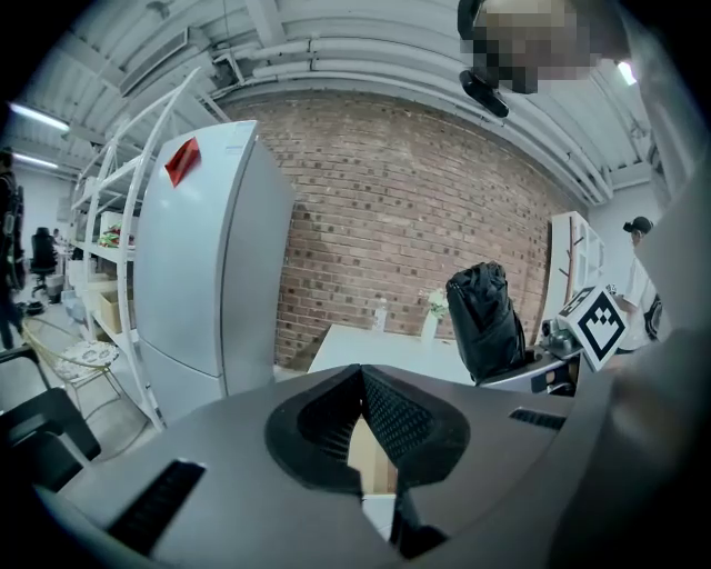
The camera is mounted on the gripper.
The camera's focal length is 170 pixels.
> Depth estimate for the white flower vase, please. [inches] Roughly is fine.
34
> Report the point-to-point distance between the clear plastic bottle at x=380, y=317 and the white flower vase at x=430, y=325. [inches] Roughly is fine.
11
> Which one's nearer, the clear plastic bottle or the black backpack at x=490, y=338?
black backpack
